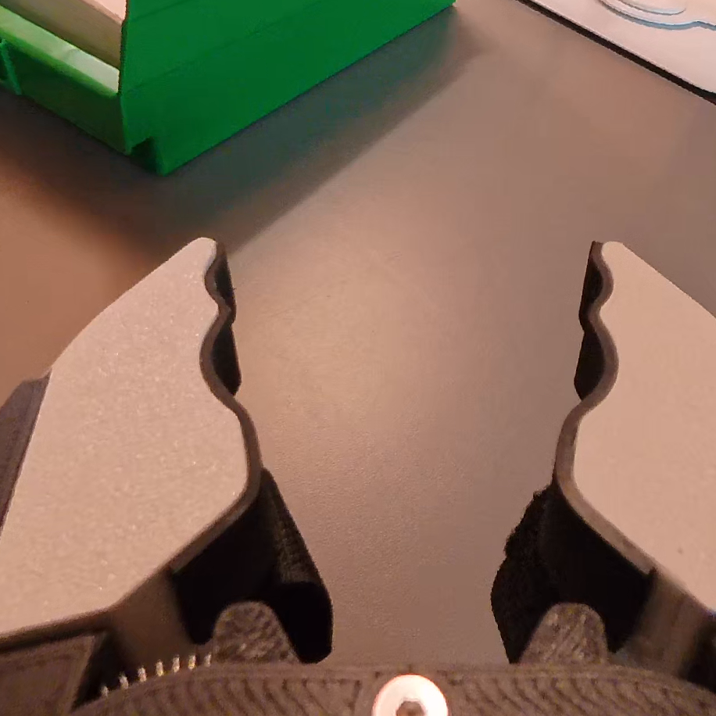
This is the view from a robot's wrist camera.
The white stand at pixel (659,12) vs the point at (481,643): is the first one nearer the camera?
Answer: no
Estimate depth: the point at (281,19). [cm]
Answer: 26.7
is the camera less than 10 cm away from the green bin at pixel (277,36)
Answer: no
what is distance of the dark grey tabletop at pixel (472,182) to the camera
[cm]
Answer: 29.5
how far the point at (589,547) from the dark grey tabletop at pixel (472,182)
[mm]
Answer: 250
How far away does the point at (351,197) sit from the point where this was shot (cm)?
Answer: 27.9
